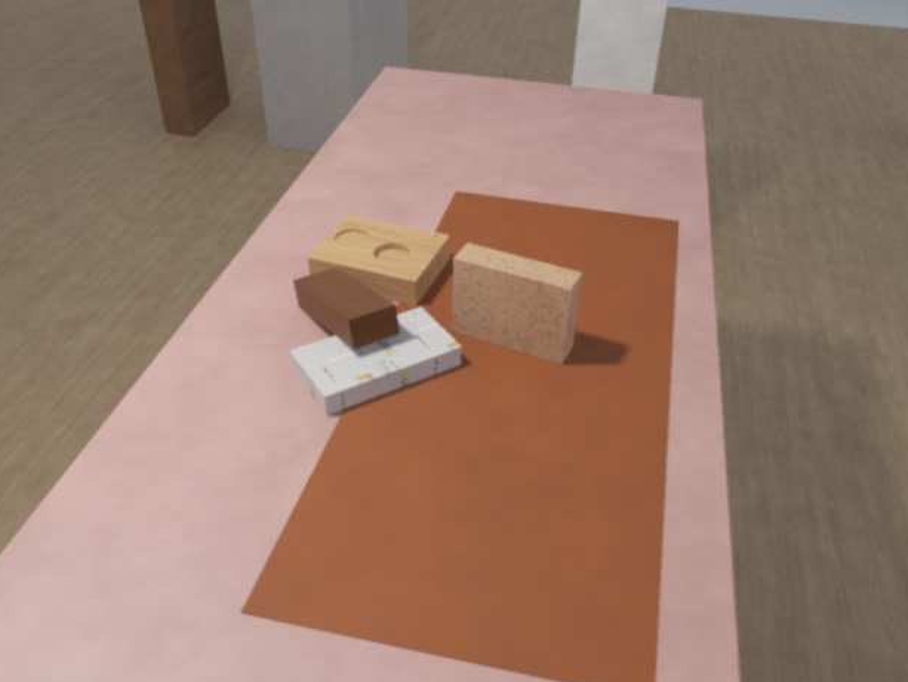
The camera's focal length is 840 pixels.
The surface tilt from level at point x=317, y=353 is 0 deg.
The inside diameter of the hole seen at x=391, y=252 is 3.9cm.
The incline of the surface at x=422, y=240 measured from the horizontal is 0 deg.
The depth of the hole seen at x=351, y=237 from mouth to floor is 0.4cm.
